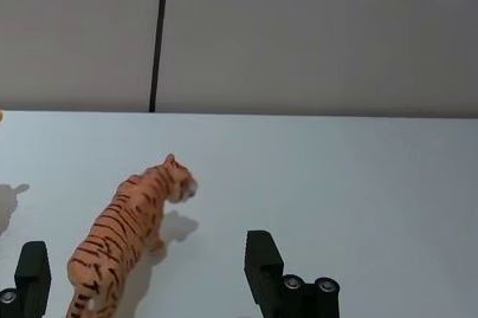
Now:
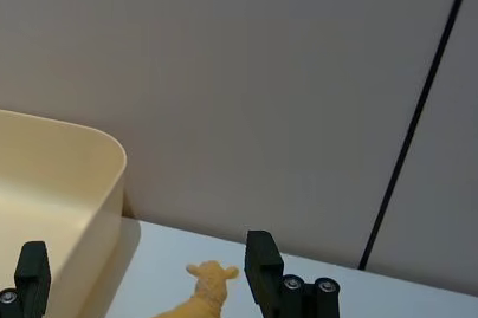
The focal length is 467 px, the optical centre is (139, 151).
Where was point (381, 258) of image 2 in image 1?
[168, 96]
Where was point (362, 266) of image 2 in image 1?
[152, 107]
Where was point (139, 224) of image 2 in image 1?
out of view
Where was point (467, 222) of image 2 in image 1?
[234, 40]
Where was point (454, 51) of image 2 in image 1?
out of view
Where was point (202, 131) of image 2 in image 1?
out of view
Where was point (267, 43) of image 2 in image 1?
out of view
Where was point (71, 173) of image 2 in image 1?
out of view
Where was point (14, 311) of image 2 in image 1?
on the gripper
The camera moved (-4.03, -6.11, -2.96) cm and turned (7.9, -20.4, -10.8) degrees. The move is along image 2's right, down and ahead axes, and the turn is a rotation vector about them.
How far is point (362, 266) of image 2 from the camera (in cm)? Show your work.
Same point in image 1: (152, 107)
Lens distortion: small
Corrected for the turn = (152, 107) rotated by (-7.9, 20.4, 10.8) degrees = (329, 191)
Shift in y = 191 − 266 = -75 px
Pixels from centre = 191 − 151 = 40 px
Depth = (focal length × move down − pixels from centre × move ahead) ÷ shift = (467 × (-6.11) − 40 × (-2.96)) ÷ (-75) = (-2853.37 − (-118.4)) ÷ (-75) = -2734.97 ÷ (-75) = 36.5 cm
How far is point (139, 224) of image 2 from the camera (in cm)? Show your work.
Same point in image 1: out of view, so can't triangulate
Depth ≈ 39.8 cm
